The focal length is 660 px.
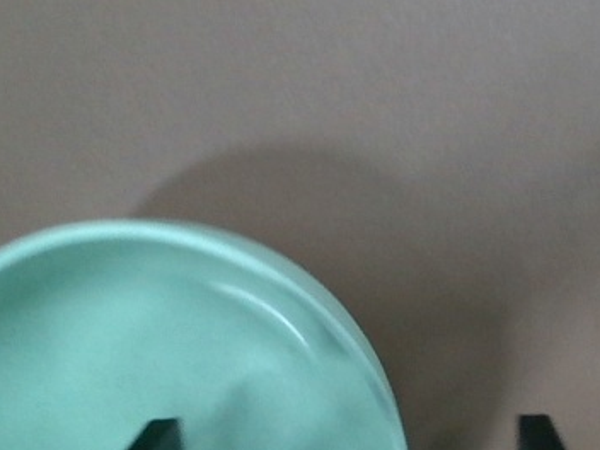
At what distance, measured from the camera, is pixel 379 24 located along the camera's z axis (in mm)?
188

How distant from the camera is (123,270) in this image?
7.56 inches

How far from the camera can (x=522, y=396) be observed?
201 millimetres

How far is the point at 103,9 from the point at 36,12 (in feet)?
0.070

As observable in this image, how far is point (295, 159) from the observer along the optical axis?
0.202 meters

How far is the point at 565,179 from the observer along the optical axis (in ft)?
0.606

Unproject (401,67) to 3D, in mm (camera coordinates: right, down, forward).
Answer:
(30, -46, 189)

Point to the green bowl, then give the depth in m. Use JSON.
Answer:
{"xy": [69, 377], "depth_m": 0.199}

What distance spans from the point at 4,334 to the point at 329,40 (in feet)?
0.391

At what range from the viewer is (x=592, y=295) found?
0.623 ft

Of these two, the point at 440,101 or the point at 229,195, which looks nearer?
the point at 440,101

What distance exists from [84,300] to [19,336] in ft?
0.059

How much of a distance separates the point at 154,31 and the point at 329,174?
0.068 m

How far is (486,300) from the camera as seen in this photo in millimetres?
198

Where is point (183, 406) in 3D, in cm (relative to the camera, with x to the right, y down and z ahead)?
(-3.3, 5.3, 20.2)

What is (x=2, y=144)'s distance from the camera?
222 millimetres
